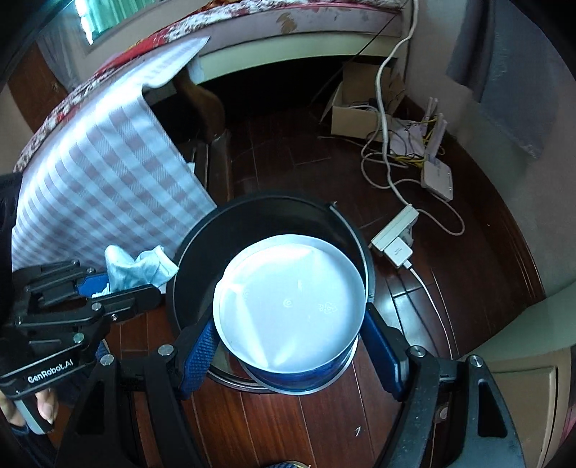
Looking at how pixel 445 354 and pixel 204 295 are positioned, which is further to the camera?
pixel 445 354

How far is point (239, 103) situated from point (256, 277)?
0.84 meters

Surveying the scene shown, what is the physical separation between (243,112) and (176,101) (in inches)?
11.19

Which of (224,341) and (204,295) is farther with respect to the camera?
(204,295)

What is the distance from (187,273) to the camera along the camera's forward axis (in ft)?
0.88

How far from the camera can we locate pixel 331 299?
0.09m

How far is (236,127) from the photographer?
2.526 feet

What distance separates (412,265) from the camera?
1.486 ft

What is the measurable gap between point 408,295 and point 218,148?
0.66 meters

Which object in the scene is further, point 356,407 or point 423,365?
point 356,407

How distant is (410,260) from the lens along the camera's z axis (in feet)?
1.50

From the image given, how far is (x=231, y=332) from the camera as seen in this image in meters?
0.09

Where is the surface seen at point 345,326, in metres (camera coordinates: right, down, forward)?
(0.023, 0.032, 0.085)

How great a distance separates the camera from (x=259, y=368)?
76 millimetres

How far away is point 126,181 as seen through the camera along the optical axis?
0.520 ft

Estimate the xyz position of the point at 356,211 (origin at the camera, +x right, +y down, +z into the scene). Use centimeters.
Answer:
(16.8, -9.1, 53.5)

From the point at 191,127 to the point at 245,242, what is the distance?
0.59 m

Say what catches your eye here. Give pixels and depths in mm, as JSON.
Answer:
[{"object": "power strip", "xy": [394, 230], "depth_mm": 430}, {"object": "mask", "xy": [140, 268], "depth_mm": 136}, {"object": "router", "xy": [437, 178], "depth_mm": 508}, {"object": "cardboard box", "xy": [355, 113], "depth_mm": 579}, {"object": "bin", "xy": [270, 220], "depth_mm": 317}]
